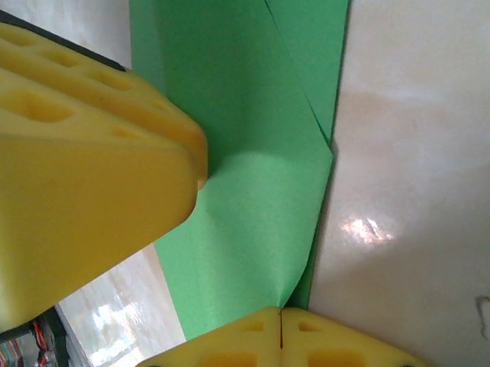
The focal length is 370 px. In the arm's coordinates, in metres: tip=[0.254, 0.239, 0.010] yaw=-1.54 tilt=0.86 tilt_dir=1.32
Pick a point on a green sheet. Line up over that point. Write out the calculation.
Green sheet: pixel (212, 45)
Going straight down, the gripper lands at: (284, 325)
Gap right in the image ≈ -0.025 m
Gap up in the image ≈ 0.069 m
Image right, in the arm's axes = (cos(yaw), sin(yaw)) = (cos(-1.54), sin(-1.54)) = (0.031, -1.000)
Image up, in the arm's axes = (-sin(yaw), cos(yaw)) = (1.000, 0.031)
Move = gap right × image right + gap up × image up = -0.025 × (0.031, -1.000) + 0.069 × (1.000, 0.031) = (0.068, 0.027) m
Goal = tip + move = (0.254, 0.239) + (0.068, 0.027) = (0.322, 0.266) m
Length of the move = √(0.068² + 0.027²) = 0.073 m
Lined up to begin with (within 0.02 m)? 0.073 ≥ 0.02, so no
